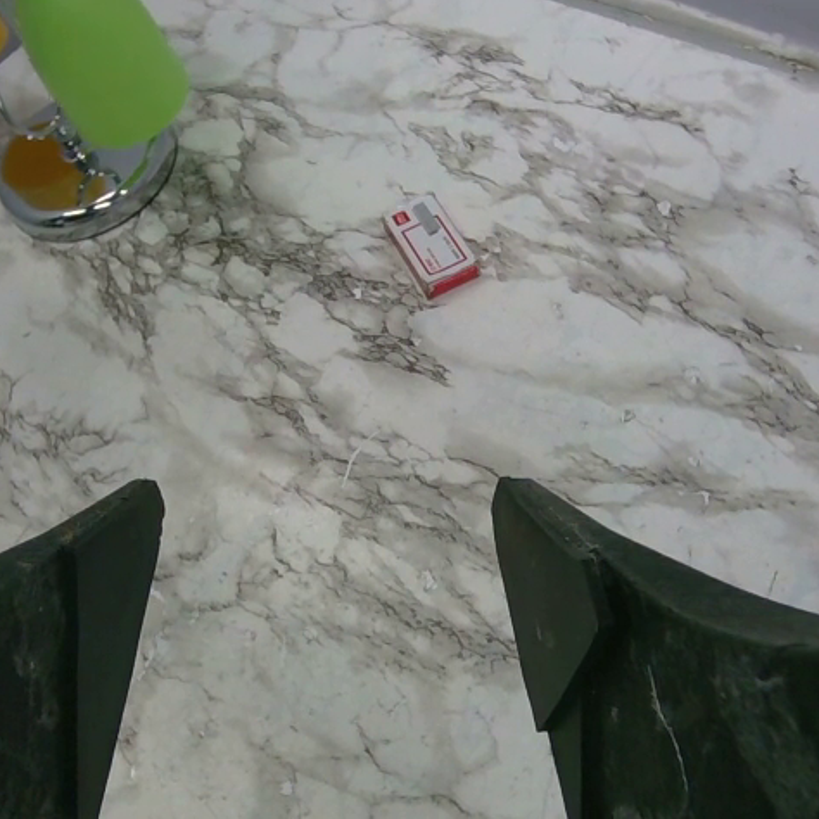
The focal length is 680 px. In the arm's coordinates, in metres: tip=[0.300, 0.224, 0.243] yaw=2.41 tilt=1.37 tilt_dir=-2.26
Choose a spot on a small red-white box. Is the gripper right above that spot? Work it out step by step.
Small red-white box: at (441, 261)
Spot straight below the gripper: (419, 647)
Error right in the picture ≈ 0.029 m
Error up in the picture ≈ 0.228 m
Picture right, in the arm's axes = (cos(yaw), sin(yaw)) = (cos(2.41), sin(2.41)) = (-0.744, 0.668)
Picture up, in the arm's axes = (-sin(yaw), cos(yaw)) = (-0.668, -0.744)
Move = error right × picture right + error up × picture up = 0.029 × (-0.744, 0.668) + 0.228 × (-0.668, -0.744) = (-0.174, -0.150) m
Target = tip + move = (0.300, 0.224) + (-0.174, -0.150) = (0.126, 0.074) m
Distance to move = √((-0.174)² + (-0.150)²) = 0.230 m
Lined up (within 0.02 m)? 0.230 ≥ 0.02, so no
